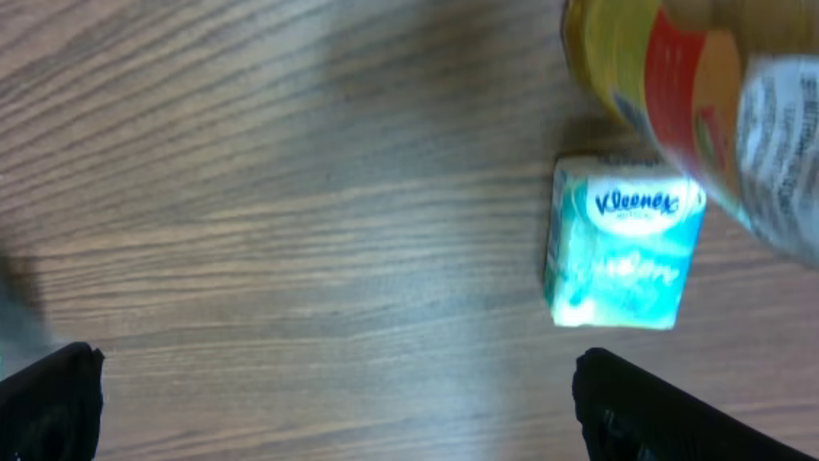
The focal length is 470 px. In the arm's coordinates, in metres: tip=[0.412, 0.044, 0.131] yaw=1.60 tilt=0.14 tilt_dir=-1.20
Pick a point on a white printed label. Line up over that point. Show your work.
White printed label: pixel (779, 109)
Going straight down, the gripper lands at: (390, 138)
Gap right in the image ≈ 0.067 m
Gap up in the image ≈ 0.053 m
Image right, in the arm's axes = (cos(yaw), sin(yaw)) = (cos(1.60), sin(1.60)) = (-0.029, 1.000)
Image up, in the arm's axes = (-sin(yaw), cos(yaw)) = (-1.000, -0.029)
Move = gap right * image right + gap up * image up = 0.067 * (-0.029, 1.000) + 0.053 * (-1.000, -0.029) = (-0.055, 0.065) m
Target = tip + move = (0.412, 0.044) + (-0.055, 0.065) = (0.357, 0.109) m
Length of the move = sqrt((-0.055)^2 + 0.065^2) = 0.085 m
Lined up before moving (within 0.02 m)? 0.085 >= 0.02, so no
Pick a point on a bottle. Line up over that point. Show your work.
Bottle: pixel (691, 32)
Going straight down, the gripper lands at: (390, 138)
Gap right in the image ≈ 0.067 m
Gap up in the image ≈ 0.060 m
Image right, in the arm's axes = (cos(yaw), sin(yaw)) = (cos(1.60), sin(1.60)) = (-0.029, 1.000)
Image up, in the arm's axes = (-sin(yaw), cos(yaw)) = (-1.000, -0.029)
Move = gap right * image right + gap up * image up = 0.067 * (-0.029, 1.000) + 0.060 * (-1.000, -0.029) = (-0.062, 0.065) m
Target = tip + move = (0.412, 0.044) + (-0.062, 0.065) = (0.350, 0.109) m
Length of the move = sqrt((-0.062)^2 + 0.065^2) = 0.090 m
Lined up before moving (within 0.02 m)? 0.090 >= 0.02, so no
